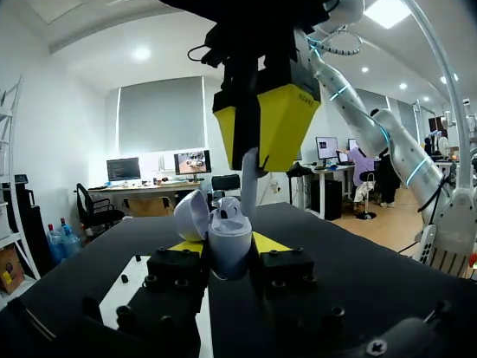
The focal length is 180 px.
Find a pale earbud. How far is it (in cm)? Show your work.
Position in the image: (248, 186)
Endpoints: (247, 216), (252, 148)
Apparent size = √((252 − 247)² + (216 − 148)²) = 68 px
Actual size ≈ 3.5 cm
Depth = focal length × actual size / apparent size = 180 × 3.5 / 68 = 9.3 cm
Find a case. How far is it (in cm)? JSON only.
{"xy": [228, 239], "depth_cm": 9.1}
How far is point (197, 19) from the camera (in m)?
1.444
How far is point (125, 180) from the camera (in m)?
2.443
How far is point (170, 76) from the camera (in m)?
2.695
